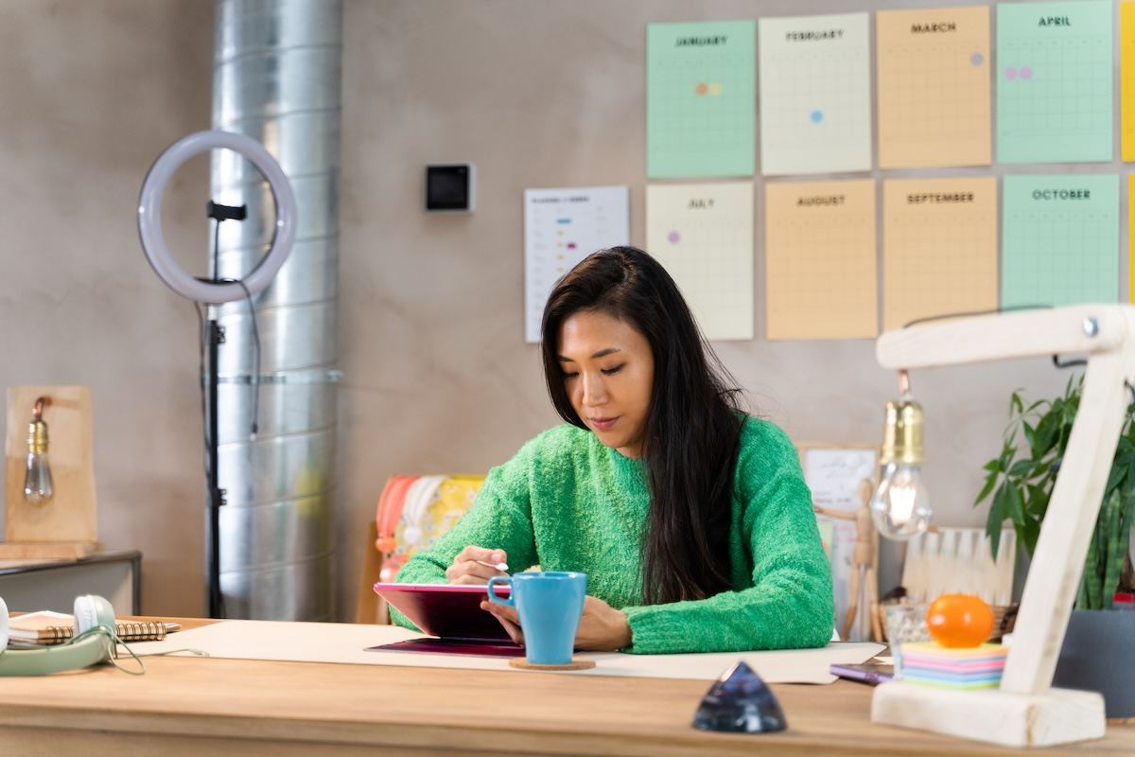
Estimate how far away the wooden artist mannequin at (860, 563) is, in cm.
289.8
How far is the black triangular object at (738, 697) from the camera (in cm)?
99.1
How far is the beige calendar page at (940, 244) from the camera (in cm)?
303.1
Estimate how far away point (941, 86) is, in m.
3.045
